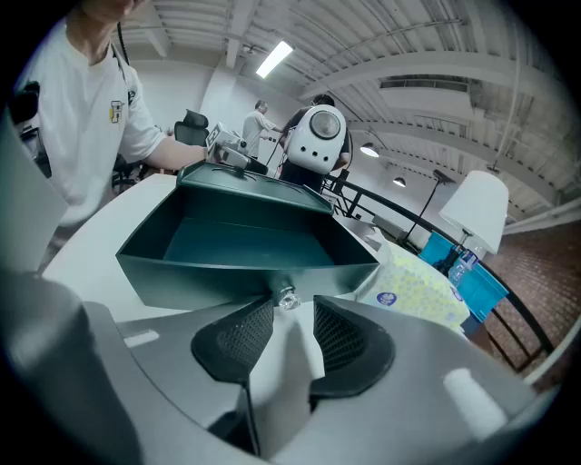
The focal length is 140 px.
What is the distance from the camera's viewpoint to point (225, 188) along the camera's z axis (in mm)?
137

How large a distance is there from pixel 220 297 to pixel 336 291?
112 millimetres

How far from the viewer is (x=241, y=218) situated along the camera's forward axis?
0.607ft

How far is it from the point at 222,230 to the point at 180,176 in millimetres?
81

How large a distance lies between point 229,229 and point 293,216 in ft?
0.323

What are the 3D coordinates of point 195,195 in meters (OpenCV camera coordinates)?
(-0.116, -0.042, 0.144)

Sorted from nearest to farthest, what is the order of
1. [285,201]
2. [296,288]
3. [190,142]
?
[296,288] → [285,201] → [190,142]

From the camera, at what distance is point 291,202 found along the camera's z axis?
0.180m

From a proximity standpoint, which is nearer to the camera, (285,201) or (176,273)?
(176,273)

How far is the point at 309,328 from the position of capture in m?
0.108

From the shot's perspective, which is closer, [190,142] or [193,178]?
[193,178]

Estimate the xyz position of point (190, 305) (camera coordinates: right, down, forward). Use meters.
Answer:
(-0.075, 0.056, 0.080)

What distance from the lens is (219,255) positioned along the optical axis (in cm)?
13.1

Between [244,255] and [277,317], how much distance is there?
0.073 m

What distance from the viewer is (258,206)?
0.185 metres

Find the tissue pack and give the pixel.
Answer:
(413, 285)

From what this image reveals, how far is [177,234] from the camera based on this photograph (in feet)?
0.401

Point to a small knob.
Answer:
(287, 297)

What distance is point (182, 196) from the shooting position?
133mm
